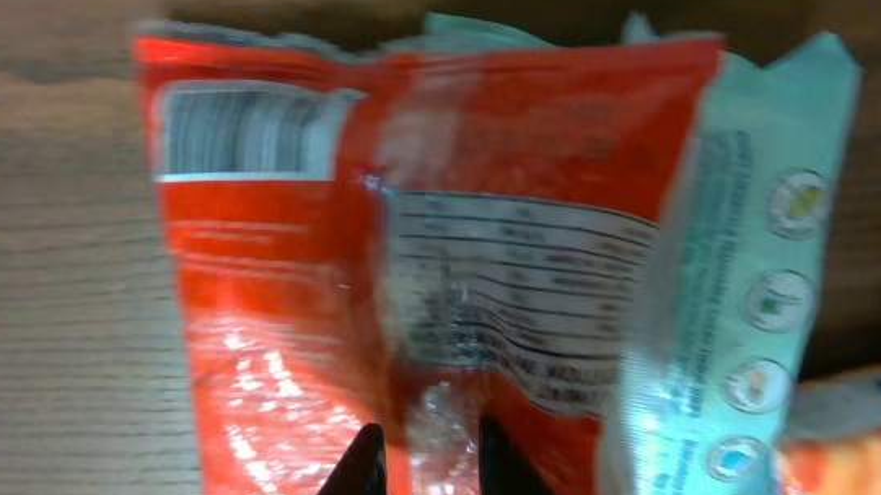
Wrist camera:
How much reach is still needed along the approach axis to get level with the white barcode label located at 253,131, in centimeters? Estimated 2.5 cm.
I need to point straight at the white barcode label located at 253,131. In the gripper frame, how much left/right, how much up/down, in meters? The alignment correction needed for the white barcode label located at 253,131 in the end effector's frame is 0.030 m to the left and 0.055 m up.
